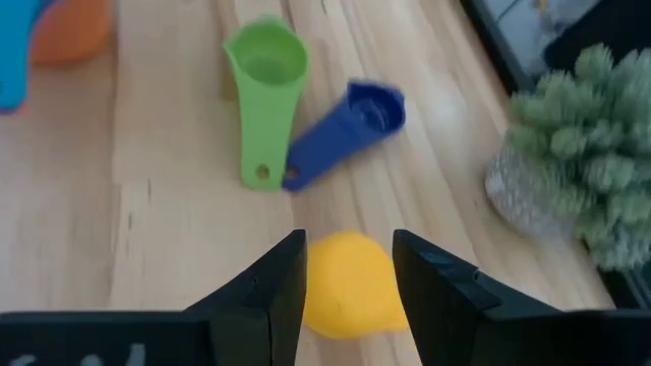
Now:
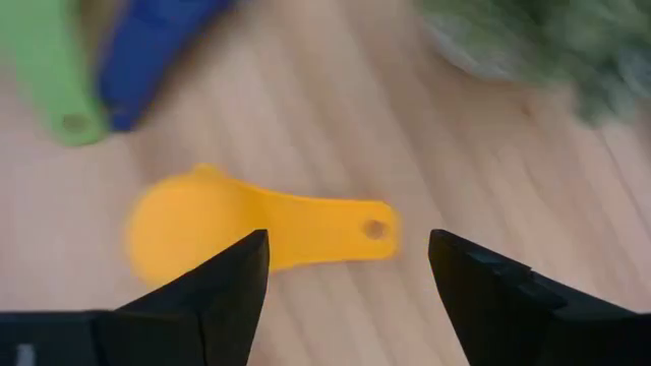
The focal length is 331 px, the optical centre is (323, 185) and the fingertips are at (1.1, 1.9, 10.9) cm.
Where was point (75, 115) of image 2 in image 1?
[266, 167]
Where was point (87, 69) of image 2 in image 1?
[287, 141]
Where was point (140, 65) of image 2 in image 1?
[324, 153]
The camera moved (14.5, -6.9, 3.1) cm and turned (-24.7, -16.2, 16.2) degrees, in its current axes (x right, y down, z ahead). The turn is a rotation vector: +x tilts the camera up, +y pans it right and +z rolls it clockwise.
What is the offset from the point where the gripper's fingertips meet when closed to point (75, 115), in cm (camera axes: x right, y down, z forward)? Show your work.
Same point in image 1: (266, 167)
Lens distortion: small
Corrected for the turn = (266, 167) rotated by (24.7, 16.2, -16.2) degrees = (334, 18)
Parallax in x = 334 - 75 = 259 px
Pixels from centre = 334 - 323 = 11 px
Depth = (focal length * move right - pixels from centre * move ahead) / parallax = (331 * 14.5 - 11 * 3.1) / 259 = (4799.5 - 34.1) / 259 = 4765.4 / 259 = 18.4 cm
Right of the camera: about -13.9 cm
Down from the camera: about -4.0 cm
Offset = (right, down, depth) - fingertips = (-13.9, -4.0, 18.4) - (1.1, 1.9, 10.9) = (-15.0, -5.9, 7.5) cm
Between the fingers? no
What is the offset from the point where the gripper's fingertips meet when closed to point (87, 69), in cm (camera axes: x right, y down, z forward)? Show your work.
Same point in image 1: (287, 141)
Lens distortion: small
Corrected for the turn = (287, 141) rotated by (24.7, 16.2, -16.2) degrees = (348, -23)
Parallax in x = 348 - 87 = 261 px
Pixels from centre = 348 - 323 = 25 px
Depth = (focal length * move right - pixels from centre * move ahead) / parallax = (331 * 14.5 - 25 * 3.1) / 261 = (4799.5 - 77.5) / 261 = 4722 / 261 = 18.1 cm
Right of the camera = (x - centre x) * depth / focal length = (87 - 323) * 18.1 / 331 = -12.9 cm
Down from the camera = (y - centre y) * depth / focal length = (69 - 185) * 18.1 / 331 = -6.3 cm
Offset = (right, down, depth) - fingertips = (-12.9, -6.3, 18.1) - (1.1, 1.9, 10.9) = (-14.0, -8.2, 7.2) cm
Between the fingers? no
